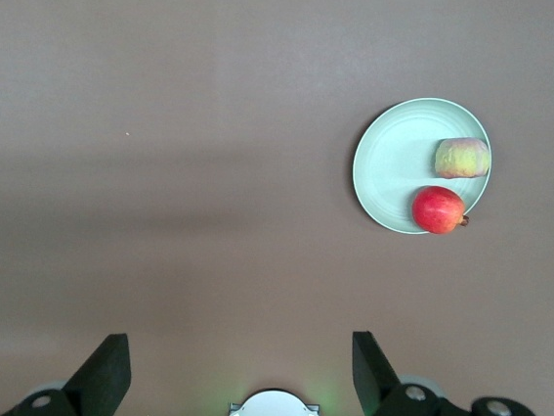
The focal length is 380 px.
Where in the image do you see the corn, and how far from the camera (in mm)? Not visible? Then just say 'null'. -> null
Work out how far the spot at pixel 314,188 is from the camera's viewpoint. I need it in mm. -> 655 mm
Locate the green plate and estimate the distance from the camera (mm). Not visible? Then just say 'null'. -> 395,165, 641 mm
